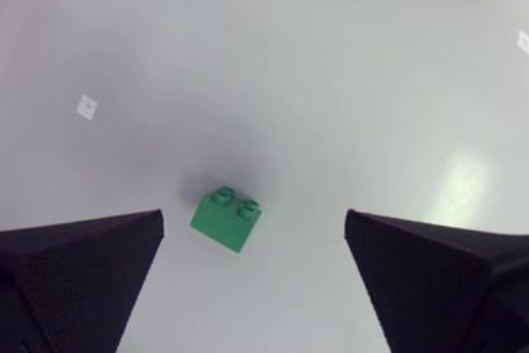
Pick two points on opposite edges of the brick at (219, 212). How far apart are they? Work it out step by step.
Actual size ≈ 3.2 cm
Edge pixels: (199, 202), (252, 230)
Size in the image = √((252 − 199)² + (230 − 202)²) = 60 px
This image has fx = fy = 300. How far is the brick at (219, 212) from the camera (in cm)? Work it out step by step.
Depth = focal length × actual size ÷ size in the image = 300 × 3.2 ÷ 60 = 16.0 cm
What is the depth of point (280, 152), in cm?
18.1
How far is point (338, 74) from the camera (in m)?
0.175
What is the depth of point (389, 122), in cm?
17.1
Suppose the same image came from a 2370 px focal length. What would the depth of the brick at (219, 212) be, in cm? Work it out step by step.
Depth = focal length × actual size ÷ size in the image = 2370 × 3.2 ÷ 60 = 126.4 cm
